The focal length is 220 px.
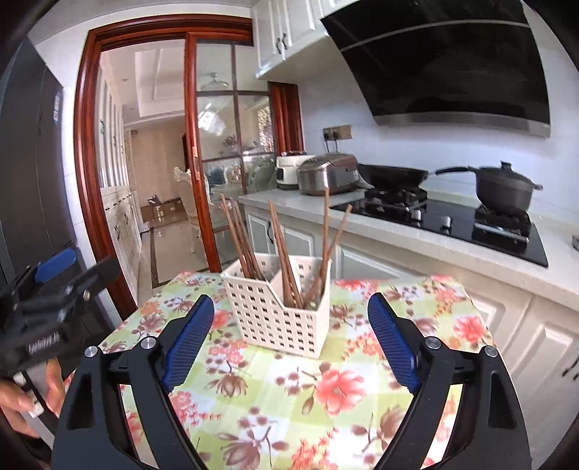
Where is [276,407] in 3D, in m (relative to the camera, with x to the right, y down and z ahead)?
(-0.020, 0.233, 0.244)

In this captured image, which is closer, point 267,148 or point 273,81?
point 273,81

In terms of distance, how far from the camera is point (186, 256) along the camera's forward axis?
8.759 feet

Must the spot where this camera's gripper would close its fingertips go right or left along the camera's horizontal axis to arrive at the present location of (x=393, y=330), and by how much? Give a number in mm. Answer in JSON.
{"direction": "right", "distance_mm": 46}

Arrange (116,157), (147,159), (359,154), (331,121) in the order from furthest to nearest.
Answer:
(147,159) > (116,157) > (331,121) > (359,154)

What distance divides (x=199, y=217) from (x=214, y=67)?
3.696 feet

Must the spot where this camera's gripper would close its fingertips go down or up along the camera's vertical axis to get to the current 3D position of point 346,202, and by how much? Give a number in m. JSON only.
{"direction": "up", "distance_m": 0.192}

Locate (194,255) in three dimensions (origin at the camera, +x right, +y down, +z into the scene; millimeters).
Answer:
(-1241, 215, 2669)

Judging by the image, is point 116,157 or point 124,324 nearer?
point 124,324

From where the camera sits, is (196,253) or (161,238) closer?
(196,253)

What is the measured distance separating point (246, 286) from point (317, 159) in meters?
0.949

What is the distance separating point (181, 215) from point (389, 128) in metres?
5.044

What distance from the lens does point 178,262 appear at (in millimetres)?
2520

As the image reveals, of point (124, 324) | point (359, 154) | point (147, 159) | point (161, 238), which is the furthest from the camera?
point (147, 159)

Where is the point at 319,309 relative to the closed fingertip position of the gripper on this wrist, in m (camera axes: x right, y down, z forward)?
(0.036, 0.058, 0.157)

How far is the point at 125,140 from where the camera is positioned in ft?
11.839

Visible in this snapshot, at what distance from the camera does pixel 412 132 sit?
924 mm

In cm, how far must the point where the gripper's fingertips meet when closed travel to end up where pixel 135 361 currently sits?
9.2

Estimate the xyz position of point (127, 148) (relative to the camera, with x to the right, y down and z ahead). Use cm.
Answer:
(-369.6, -206.0, 374.9)

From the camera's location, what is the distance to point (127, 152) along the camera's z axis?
12.385 feet

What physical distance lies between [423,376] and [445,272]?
535mm

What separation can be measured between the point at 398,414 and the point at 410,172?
72.4cm

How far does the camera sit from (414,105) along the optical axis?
2.463 feet

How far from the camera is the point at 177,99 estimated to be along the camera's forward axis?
3.620m

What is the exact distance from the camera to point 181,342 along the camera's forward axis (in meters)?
0.081

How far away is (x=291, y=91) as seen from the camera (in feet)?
4.873

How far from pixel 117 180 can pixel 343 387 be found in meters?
2.838
